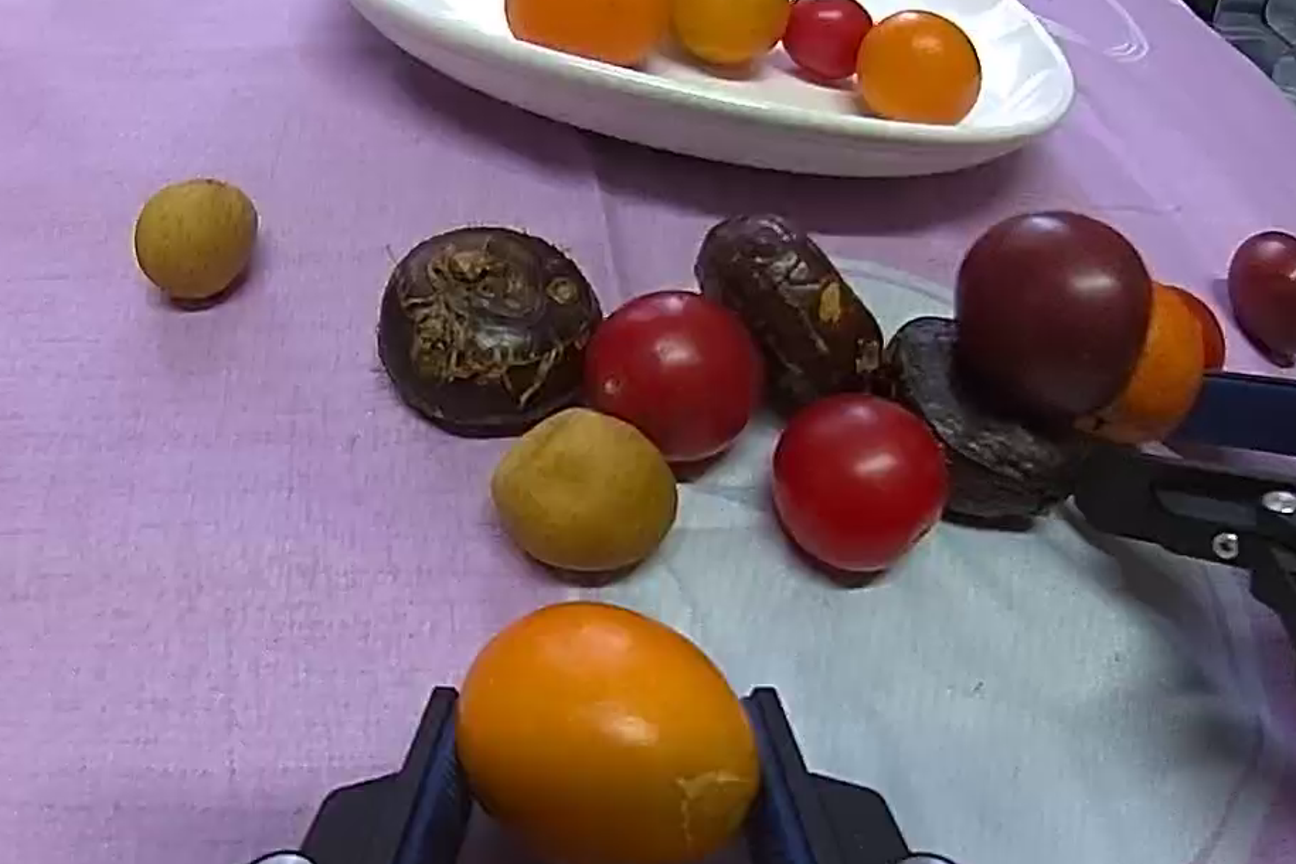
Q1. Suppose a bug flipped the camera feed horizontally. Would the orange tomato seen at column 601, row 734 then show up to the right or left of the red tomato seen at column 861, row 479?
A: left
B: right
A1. B

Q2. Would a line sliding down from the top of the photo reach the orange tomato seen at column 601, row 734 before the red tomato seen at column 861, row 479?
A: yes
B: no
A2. B

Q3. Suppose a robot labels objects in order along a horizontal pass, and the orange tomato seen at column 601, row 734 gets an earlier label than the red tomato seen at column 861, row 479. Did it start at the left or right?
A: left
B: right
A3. A

